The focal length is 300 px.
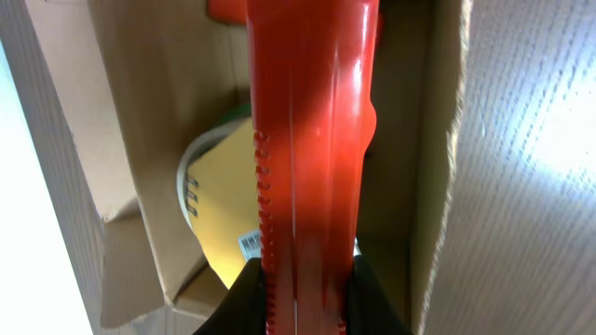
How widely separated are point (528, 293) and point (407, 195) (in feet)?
0.351

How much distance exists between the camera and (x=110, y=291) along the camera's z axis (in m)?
0.204

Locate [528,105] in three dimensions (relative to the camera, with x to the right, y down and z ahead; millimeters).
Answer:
(128, -35, 167)

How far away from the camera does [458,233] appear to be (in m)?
0.206

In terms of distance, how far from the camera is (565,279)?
19.4 cm

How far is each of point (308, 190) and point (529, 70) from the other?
164 mm

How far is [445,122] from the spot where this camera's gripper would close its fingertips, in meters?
0.070

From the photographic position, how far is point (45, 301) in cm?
37.7

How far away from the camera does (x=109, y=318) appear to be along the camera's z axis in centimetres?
18.4

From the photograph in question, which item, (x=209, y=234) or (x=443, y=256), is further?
(x=443, y=256)

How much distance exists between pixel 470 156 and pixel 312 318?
0.155 m

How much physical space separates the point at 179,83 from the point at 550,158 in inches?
8.70

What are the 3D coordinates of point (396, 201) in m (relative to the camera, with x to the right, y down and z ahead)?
(0.068, 0.023, 0.212)

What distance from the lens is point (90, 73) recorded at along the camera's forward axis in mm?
254

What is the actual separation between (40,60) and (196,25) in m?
0.193

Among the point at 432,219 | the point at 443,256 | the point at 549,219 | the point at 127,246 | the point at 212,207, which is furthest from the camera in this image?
the point at 127,246

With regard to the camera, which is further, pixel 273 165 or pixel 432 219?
pixel 432 219

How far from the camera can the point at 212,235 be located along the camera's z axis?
0.160m

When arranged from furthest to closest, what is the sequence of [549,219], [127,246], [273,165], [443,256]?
[127,246] → [443,256] → [549,219] → [273,165]

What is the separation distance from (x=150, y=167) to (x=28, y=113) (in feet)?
0.800

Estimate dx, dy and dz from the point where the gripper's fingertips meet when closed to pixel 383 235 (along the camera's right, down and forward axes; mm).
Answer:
(63, 17, 129)

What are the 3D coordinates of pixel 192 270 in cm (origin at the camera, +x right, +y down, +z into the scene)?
(-7.4, 7.1, 20.8)

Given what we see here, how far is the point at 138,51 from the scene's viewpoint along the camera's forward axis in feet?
0.494

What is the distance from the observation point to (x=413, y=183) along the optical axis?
7.99 inches

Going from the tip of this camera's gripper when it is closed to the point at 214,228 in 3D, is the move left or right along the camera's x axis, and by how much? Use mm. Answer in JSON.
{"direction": "left", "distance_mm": 43}

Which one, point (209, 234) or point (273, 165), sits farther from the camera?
point (209, 234)

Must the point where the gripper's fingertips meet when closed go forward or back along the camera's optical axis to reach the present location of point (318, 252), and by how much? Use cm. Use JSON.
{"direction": "back", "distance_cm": 2.2}
